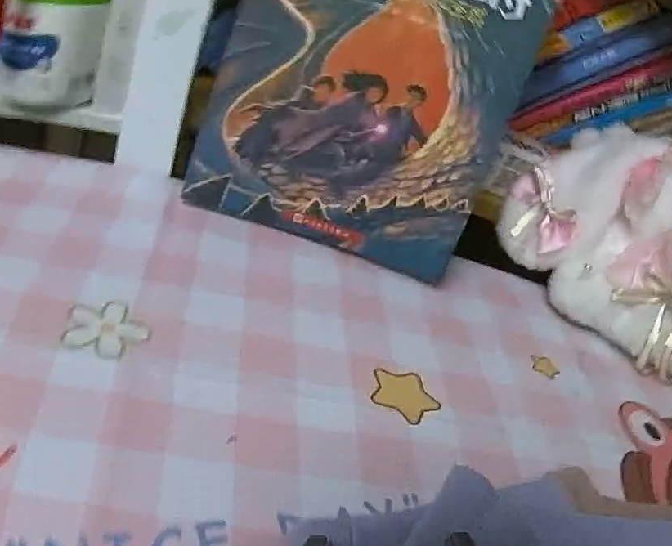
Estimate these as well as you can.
What is the distance between the pink checked tablecloth located at <144, 328> and the pen cup located at <56, 33>, measured point to point?
1) 261 mm
2) 537 mm
1
If you stretched a string from point <577, 2> straight to the leaning book located at <381, 58>, how long would it be?
1) 197 mm
2) 495 mm
3) 312 mm
1
How much more distant from the viewpoint is the pen cup located at <56, 33> than the pink checked tablecloth located at <144, 328>?
1) 120 mm
2) 260 mm
1
Point <1, 539> or the leaning book located at <381, 58>: which one is farther away from the camera?
1) point <1, 539>
2) the leaning book located at <381, 58>
2
